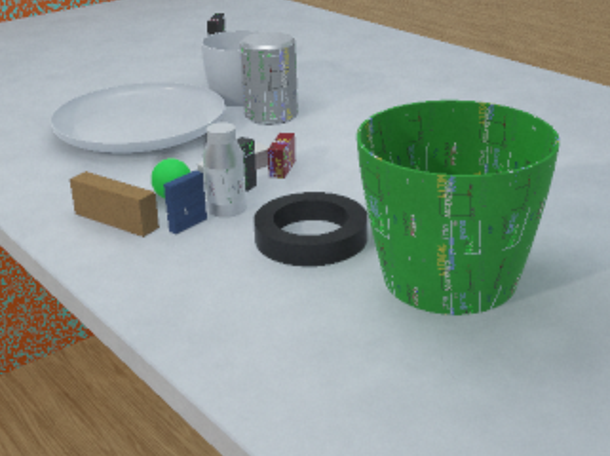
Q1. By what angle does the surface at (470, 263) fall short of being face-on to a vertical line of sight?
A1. 79°

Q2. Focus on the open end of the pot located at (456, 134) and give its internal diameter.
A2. 6.6 inches

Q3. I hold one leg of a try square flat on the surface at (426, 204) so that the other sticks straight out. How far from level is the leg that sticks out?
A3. 7°

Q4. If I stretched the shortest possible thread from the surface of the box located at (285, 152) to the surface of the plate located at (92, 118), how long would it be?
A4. 4.3 inches

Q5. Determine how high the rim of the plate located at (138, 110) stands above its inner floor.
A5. 0.9 inches

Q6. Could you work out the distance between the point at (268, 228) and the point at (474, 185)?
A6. 9.9 inches

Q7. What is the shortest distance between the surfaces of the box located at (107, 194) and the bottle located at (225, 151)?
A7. 2.3 inches

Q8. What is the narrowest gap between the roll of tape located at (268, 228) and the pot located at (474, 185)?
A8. 1.2 inches

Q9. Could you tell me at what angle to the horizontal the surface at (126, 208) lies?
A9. 89°

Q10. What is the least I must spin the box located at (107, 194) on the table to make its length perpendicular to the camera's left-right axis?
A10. 55°

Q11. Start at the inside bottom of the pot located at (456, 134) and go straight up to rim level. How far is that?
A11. 5.5 inches

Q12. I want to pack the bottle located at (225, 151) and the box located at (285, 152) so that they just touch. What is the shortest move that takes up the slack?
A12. 2.6 inches

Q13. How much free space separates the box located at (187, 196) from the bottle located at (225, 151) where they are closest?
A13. 0.4 inches

